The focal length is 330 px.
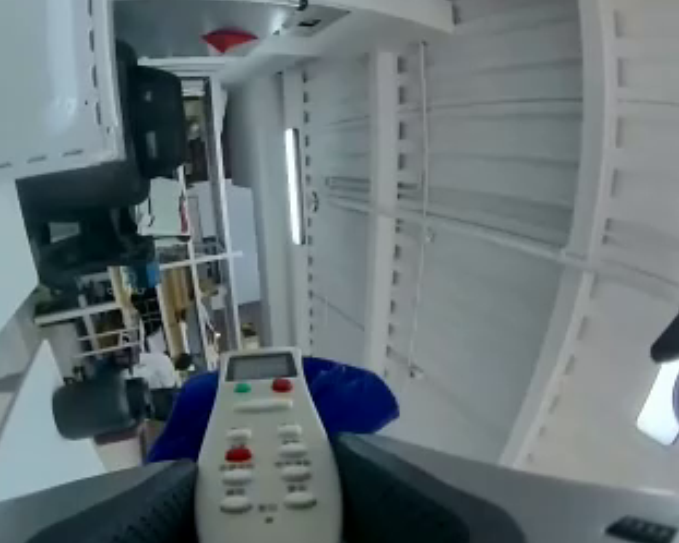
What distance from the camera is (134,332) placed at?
3.014 metres

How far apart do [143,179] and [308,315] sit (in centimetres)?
366.2

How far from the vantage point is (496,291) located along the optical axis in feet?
6.784

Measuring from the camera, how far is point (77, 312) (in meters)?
2.036

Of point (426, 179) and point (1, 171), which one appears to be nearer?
point (1, 171)

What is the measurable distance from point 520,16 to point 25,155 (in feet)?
7.215

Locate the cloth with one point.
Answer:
[330,389]

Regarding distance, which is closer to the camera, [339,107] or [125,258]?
[125,258]

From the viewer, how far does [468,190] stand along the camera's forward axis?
6.900 feet

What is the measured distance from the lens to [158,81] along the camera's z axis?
82.7 cm

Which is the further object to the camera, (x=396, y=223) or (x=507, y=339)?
(x=396, y=223)

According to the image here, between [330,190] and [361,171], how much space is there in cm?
56.5

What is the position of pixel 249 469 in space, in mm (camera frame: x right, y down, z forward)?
(-23, 57, 82)

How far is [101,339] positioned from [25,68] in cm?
363.7

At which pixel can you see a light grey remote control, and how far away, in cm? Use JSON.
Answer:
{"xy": [265, 483], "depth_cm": 7.9}

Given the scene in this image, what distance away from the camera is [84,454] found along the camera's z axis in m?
0.602

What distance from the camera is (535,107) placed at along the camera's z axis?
159.5cm

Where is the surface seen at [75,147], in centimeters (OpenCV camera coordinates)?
(-30.3, -15.4, 29.5)

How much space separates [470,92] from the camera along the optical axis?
1.891 m
